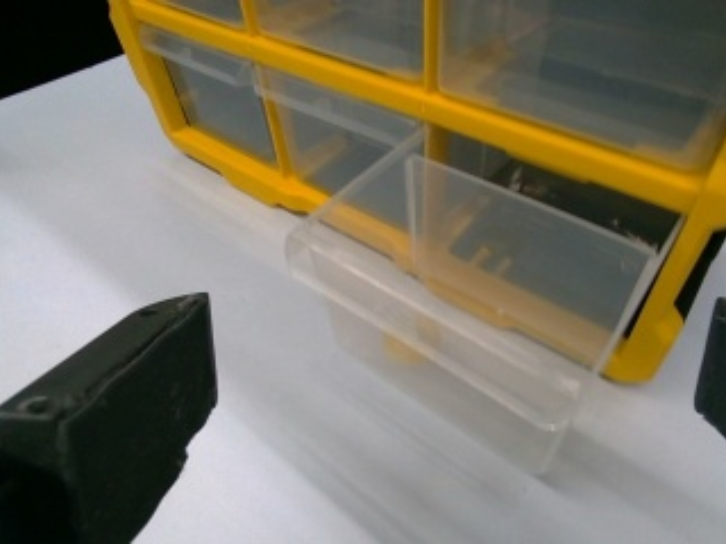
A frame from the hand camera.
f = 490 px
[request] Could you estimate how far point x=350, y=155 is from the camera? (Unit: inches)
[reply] 11.5 inches
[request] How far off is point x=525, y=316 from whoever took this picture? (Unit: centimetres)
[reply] 23.9 centimetres
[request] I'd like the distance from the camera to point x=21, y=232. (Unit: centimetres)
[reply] 37.4 centimetres
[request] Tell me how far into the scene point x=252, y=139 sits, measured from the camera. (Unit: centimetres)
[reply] 35.5 centimetres
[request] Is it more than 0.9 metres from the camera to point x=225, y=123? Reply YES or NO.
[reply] NO
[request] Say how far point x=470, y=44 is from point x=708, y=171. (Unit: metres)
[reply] 0.102 metres
